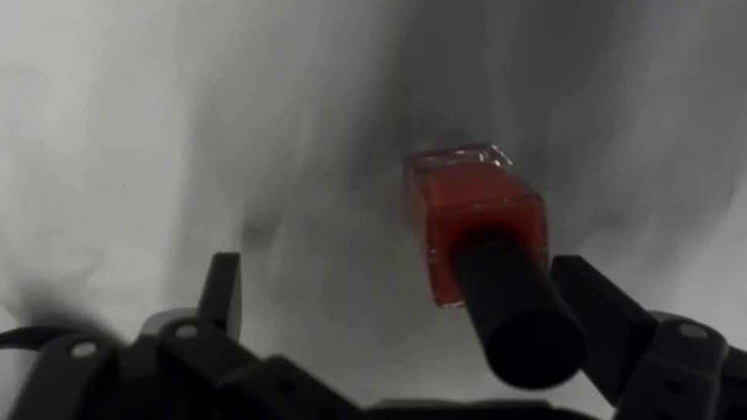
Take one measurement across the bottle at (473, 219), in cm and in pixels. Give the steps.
Actual size ≈ 2.8 cm
Endpoints: (421, 233), (543, 203)
Apparent size = √((543 − 421)² + (233 − 203)²) = 126 px
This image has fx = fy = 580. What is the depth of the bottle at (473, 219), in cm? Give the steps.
Distance = focal length × actual size / apparent size = 580 × 2.8 / 126 = 12.9 cm
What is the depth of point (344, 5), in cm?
15.7
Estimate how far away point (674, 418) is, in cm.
8.4
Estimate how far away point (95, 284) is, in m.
0.196
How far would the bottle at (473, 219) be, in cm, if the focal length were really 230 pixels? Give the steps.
Distance = focal length × actual size / apparent size = 230 × 2.8 / 126 = 5.1 cm
